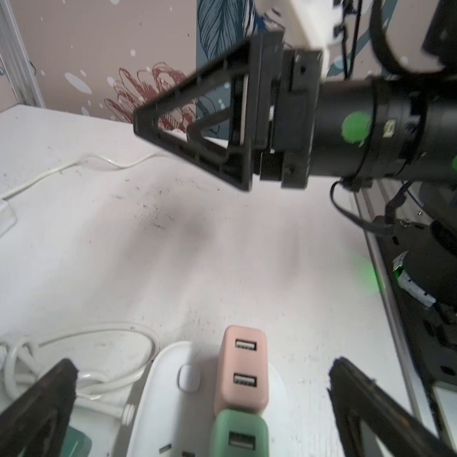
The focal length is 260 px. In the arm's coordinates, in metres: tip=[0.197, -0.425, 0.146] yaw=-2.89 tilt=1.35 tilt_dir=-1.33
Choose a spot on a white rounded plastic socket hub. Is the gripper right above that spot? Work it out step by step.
White rounded plastic socket hub: at (166, 395)
Where the gripper would land: (196, 443)
Gap right in the picture ≈ -0.020 m
Gap up in the picture ≈ 0.024 m
Picture right, in the arm's axes = (cos(yaw), sin(yaw)) = (cos(-2.89), sin(-2.89)) = (-0.969, -0.249)
Picture up, in the arm's axes = (-sin(yaw), cos(yaw)) = (0.249, -0.969)
Move = gap right × picture right + gap up × picture up = -0.020 × (-0.969, -0.249) + 0.024 × (0.249, -0.969) = (0.025, -0.018) m
New position = tip + move = (0.197, -0.425) + (0.025, -0.018) = (0.222, -0.443) m
Distance to move = √(0.025² + (-0.018)²) = 0.031 m
Lined up (within 0.02 m)? 0.031 ≥ 0.02, so no
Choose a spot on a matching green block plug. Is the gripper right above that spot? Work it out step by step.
Matching green block plug: at (240, 434)
Where the gripper would land: (196, 443)
Gap right in the picture ≈ 0.021 m
Gap up in the picture ≈ -0.005 m (as if seen from straight overhead; perspective puts the point's pixel above the landing spot)
Picture right, in the arm's axes = (cos(yaw), sin(yaw)) = (cos(-2.89), sin(-2.89)) = (-0.969, -0.249)
Picture up, in the arm's axes = (-sin(yaw), cos(yaw)) = (0.249, -0.969)
Move = gap right × picture right + gap up × picture up = 0.021 × (-0.969, -0.249) + (-0.005) × (0.249, -0.969) = (-0.022, 0.000) m
New position = tip + move = (0.197, -0.425) + (-0.022, 0.000) = (0.175, -0.425) m
Distance to move = √((-0.022)² + 0.000²) = 0.022 m
Lined up (within 0.02 m)? 0.022 ≥ 0.02, so no
